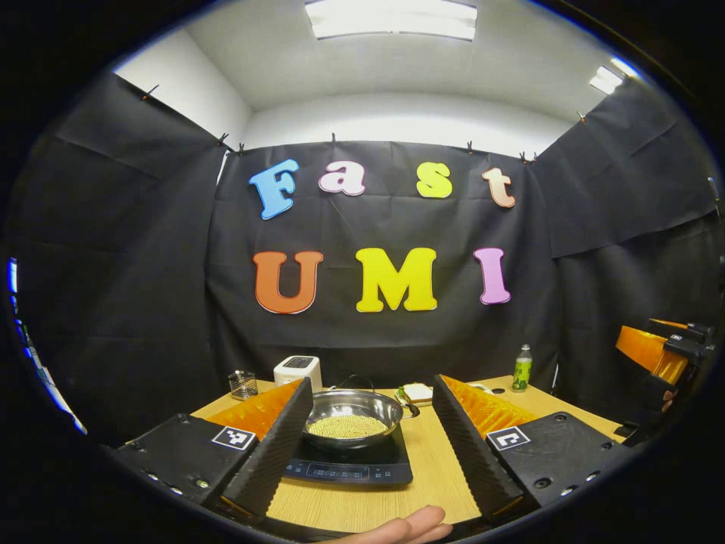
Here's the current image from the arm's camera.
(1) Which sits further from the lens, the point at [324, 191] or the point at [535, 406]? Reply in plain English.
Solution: The point at [324, 191].
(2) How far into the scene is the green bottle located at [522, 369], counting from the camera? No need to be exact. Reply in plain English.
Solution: Around 60 centimeters.
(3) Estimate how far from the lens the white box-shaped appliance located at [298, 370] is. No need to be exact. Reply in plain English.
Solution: The camera is 65 centimeters from the white box-shaped appliance located at [298, 370].
